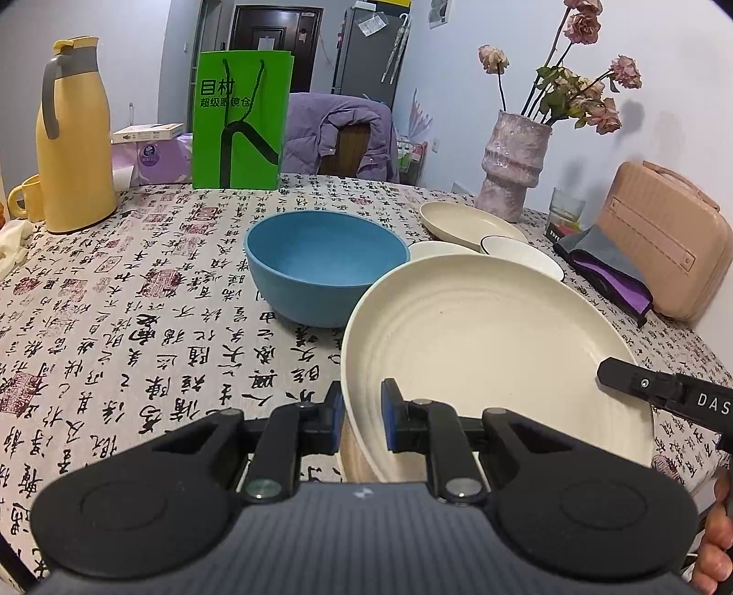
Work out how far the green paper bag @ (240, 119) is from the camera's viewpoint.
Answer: 52 cm.
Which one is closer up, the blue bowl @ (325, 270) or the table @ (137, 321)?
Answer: The table.
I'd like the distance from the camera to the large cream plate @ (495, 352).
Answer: 21 cm.
